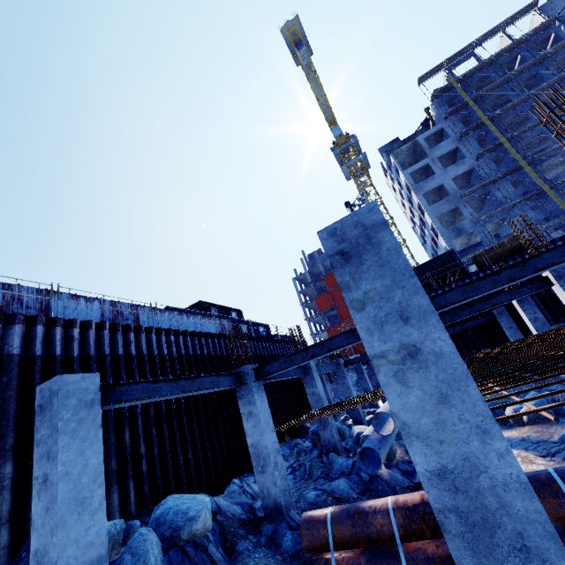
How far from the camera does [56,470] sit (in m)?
3.77

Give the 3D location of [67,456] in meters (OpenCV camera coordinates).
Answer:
(-2.98, 2.41, 3.91)

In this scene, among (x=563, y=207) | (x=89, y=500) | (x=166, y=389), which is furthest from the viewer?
(x=563, y=207)

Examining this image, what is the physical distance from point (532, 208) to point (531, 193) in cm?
574

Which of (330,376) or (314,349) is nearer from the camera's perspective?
(314,349)

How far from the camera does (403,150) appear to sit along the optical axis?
43438mm

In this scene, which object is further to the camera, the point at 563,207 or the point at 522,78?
the point at 522,78

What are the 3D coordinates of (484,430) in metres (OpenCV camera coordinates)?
(1.33, 0.97, 1.86)

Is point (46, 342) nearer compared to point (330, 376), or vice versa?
point (46, 342)

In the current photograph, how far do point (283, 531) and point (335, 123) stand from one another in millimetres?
71013

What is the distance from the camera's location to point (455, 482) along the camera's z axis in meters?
1.87

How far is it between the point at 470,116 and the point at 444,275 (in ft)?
99.8

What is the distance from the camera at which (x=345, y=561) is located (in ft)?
16.8

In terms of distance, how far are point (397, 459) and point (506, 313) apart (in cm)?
1351

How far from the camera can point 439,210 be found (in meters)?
38.4

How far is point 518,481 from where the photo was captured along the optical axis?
5.69ft

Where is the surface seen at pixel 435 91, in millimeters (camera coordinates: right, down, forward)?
(21976, -27422, 40531)

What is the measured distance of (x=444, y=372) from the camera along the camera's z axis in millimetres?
2031

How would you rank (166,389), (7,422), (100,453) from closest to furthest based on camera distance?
(100,453) → (166,389) → (7,422)

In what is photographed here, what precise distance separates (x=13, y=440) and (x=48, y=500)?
487 centimetres

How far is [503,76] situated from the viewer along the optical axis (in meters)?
36.8

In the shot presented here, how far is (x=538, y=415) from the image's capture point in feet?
29.3

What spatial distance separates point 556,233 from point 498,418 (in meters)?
47.5
